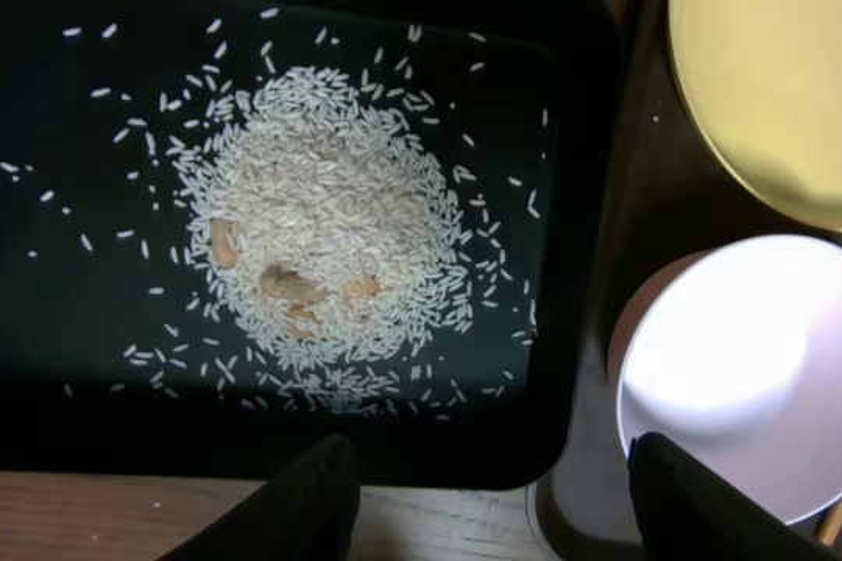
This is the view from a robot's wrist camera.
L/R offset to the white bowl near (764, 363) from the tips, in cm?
right 13.0 centimeters
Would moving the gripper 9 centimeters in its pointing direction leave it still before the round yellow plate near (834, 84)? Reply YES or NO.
YES
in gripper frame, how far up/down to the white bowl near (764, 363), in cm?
down 6.8 centimeters
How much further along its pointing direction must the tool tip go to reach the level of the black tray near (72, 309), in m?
0.106 meters
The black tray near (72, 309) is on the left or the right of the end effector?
left
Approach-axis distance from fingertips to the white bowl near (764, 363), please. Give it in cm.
12.6 centimeters
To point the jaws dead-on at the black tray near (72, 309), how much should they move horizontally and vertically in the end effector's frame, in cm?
left 16.9 centimeters, then down 2.7 centimeters
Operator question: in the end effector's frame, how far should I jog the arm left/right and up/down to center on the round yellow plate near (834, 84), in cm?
right 15.3 centimeters, then up 5.3 centimeters
